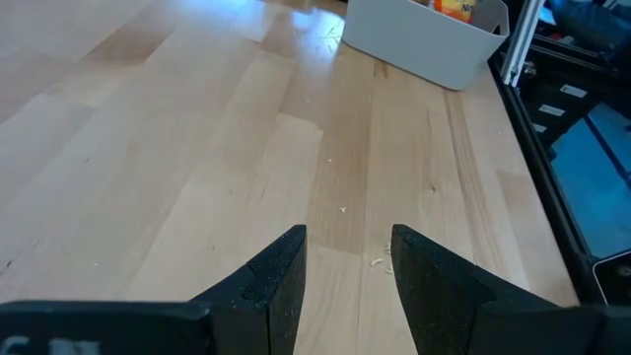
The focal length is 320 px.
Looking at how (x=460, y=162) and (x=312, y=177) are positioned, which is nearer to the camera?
(x=312, y=177)

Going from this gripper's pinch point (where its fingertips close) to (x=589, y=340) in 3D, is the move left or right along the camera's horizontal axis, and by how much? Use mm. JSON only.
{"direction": "right", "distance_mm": 21}

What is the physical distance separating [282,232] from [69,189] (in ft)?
0.489

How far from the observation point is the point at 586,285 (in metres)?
0.263

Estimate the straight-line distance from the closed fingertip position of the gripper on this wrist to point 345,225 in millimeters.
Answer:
144

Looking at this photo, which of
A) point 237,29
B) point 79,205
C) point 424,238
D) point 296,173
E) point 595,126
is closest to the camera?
point 424,238

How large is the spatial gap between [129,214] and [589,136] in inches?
107.32

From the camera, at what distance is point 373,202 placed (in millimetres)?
272

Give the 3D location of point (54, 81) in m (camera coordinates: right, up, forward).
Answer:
(-0.225, 0.085, 0.270)

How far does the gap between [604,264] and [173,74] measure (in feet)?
1.362

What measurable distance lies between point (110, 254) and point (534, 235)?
34.5 centimetres

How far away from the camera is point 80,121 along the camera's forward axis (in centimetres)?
25.1

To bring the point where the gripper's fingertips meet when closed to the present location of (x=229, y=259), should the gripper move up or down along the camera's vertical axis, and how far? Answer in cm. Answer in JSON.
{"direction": "down", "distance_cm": 3.5}

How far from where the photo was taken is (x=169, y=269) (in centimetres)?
20.3

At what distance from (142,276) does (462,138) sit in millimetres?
334

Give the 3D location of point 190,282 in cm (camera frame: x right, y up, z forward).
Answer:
(-8.1, -6.4, 20.1)

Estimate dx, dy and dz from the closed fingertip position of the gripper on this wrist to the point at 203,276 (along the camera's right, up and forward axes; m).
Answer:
(-0.084, -0.043, 0.096)

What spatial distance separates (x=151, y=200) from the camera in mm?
227

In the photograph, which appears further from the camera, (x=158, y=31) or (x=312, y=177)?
(x=158, y=31)

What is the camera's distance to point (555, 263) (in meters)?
0.279

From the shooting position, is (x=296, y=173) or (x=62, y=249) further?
(x=296, y=173)

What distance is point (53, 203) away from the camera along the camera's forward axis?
0.683 feet

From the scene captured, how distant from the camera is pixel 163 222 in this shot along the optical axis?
0.220 m

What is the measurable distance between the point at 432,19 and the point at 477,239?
0.257 metres

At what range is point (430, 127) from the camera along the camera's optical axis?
356 millimetres

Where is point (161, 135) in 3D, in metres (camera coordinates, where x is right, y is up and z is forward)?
(-0.130, 0.037, 0.263)

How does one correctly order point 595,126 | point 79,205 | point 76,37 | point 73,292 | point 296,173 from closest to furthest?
point 73,292, point 79,205, point 296,173, point 76,37, point 595,126
